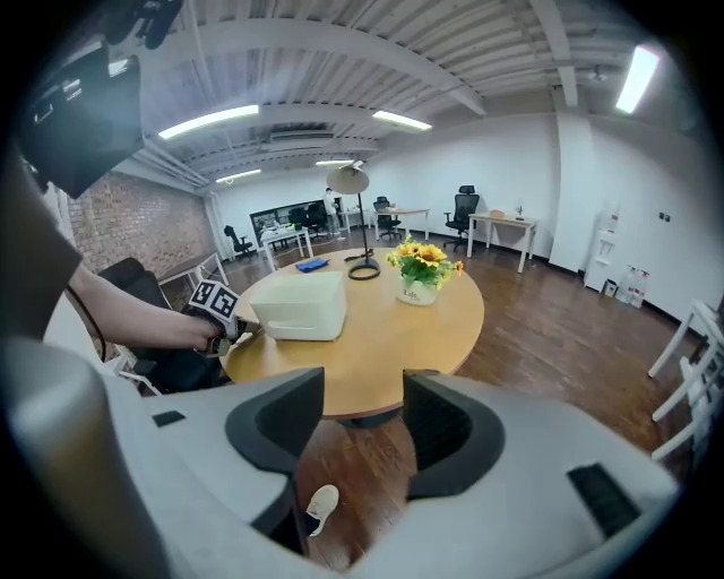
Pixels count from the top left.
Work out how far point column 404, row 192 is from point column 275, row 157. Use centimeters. I'd say 382.1 cm.
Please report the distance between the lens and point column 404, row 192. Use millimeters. Close to 4091 mm.
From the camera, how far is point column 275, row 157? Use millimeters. 3899 mm from the camera.
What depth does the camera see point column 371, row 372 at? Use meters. Approximately 0.301 m.
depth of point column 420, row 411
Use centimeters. I'd say 8.4 cm.
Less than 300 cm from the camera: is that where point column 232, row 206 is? No.
